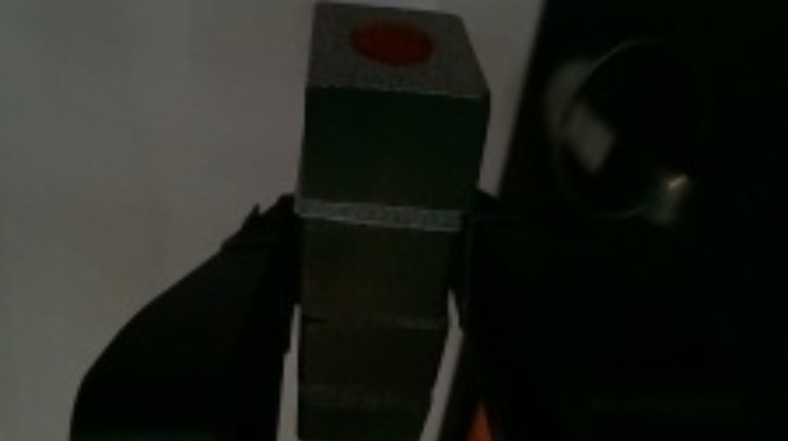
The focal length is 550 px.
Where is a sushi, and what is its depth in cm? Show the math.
Location: (390, 176)
Edge pixels: (304, 220), (457, 236)
Apparent size = √((457 − 304)² + (236 − 220)²) = 154 px
Real size ≈ 3.5 cm
Depth = focal length × real size ÷ apparent size = 550 × 3.5 ÷ 154 = 12.5 cm
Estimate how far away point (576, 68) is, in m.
0.227
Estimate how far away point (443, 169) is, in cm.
12.0
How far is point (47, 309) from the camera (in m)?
0.285
